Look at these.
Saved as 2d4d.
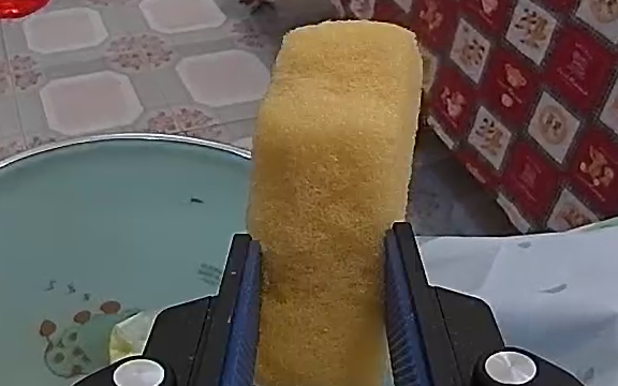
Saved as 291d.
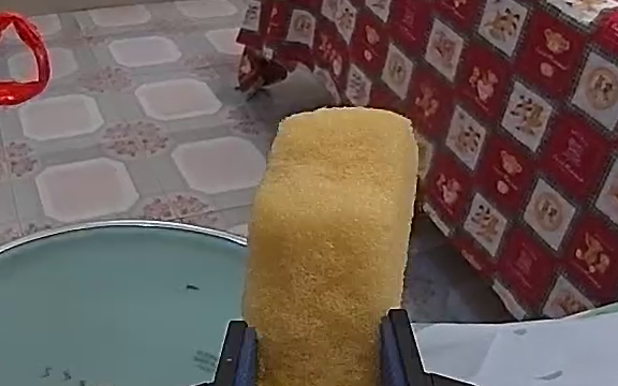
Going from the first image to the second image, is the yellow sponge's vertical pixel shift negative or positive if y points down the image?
positive
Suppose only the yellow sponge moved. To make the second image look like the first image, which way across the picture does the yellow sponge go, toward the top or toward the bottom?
toward the top
